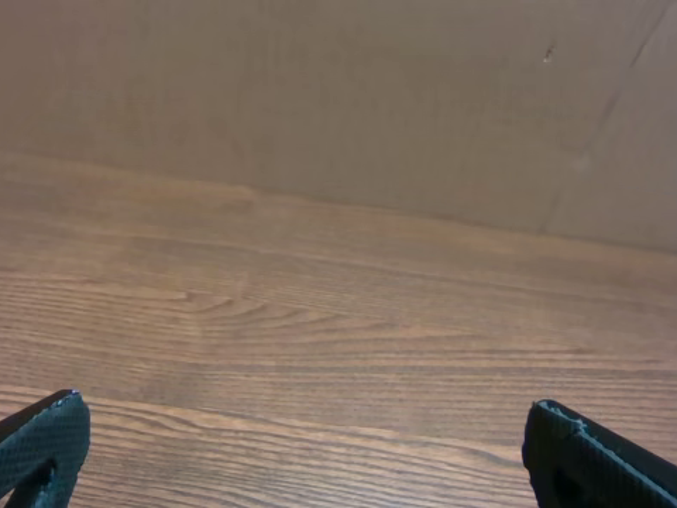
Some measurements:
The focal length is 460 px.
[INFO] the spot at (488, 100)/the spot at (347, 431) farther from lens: the spot at (488, 100)
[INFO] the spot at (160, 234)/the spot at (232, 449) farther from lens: the spot at (160, 234)
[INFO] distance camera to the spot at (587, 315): 49.2 centimeters
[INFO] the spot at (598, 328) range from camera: 47.7 centimeters
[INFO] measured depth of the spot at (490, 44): 52.0 centimeters
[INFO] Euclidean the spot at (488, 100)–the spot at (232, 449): 48.0 centimeters
